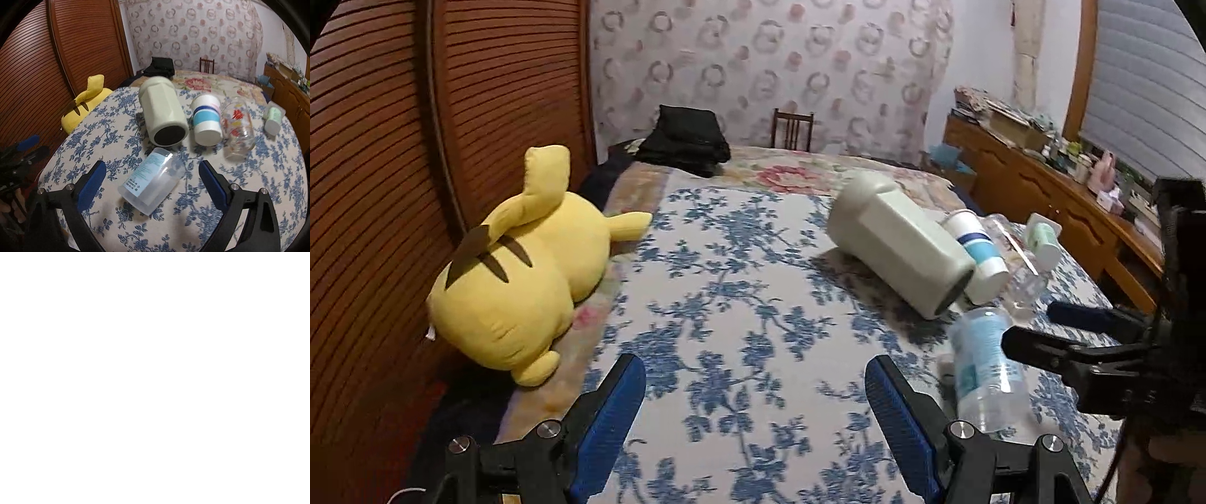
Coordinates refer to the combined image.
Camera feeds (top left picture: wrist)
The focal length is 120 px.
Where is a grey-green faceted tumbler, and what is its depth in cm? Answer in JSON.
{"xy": [162, 114], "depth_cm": 18.8}
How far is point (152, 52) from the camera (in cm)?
196.3
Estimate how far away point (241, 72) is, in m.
1.45
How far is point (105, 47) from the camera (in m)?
0.90
